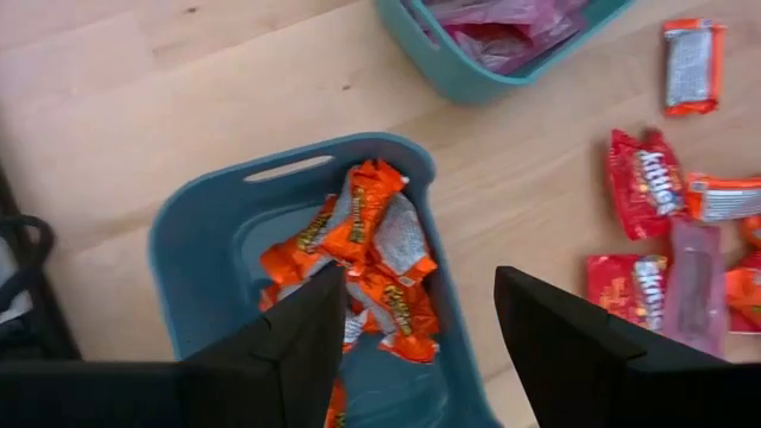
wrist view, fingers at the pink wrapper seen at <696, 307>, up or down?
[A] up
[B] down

[B] down

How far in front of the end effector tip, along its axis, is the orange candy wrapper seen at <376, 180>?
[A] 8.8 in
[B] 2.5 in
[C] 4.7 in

[C] 4.7 in

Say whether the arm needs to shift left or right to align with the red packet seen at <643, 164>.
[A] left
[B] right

[B] right

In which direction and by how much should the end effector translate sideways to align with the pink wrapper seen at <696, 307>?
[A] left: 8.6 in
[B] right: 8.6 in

[B] right: 8.6 in

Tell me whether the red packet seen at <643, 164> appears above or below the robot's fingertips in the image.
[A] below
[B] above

[B] above

